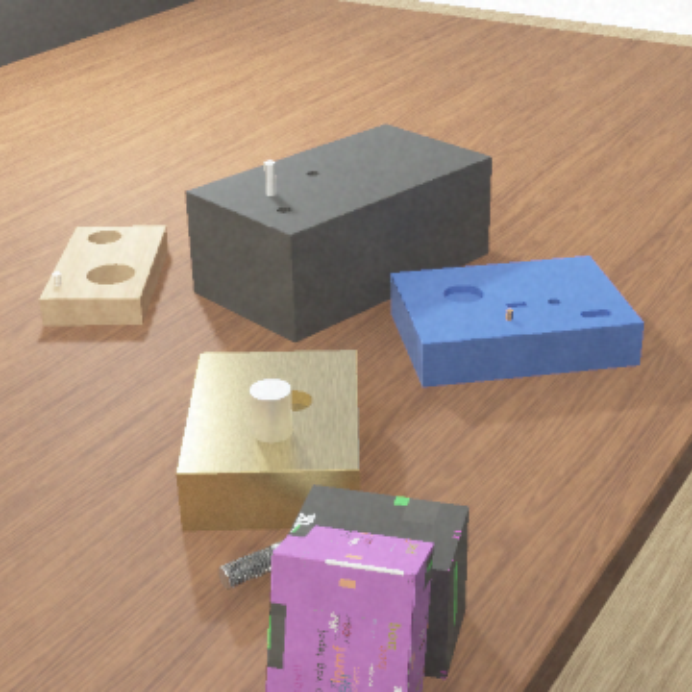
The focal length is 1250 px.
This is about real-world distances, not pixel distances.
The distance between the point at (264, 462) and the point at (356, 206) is 9.6 inches.
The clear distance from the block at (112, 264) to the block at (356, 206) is 1.1 inches.
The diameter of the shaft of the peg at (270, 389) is 0.8 inches.
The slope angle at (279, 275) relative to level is 90°.
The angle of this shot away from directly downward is 61°.
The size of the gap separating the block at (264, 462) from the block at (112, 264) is 4.6 inches.
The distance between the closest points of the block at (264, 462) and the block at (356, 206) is 3.0 inches.
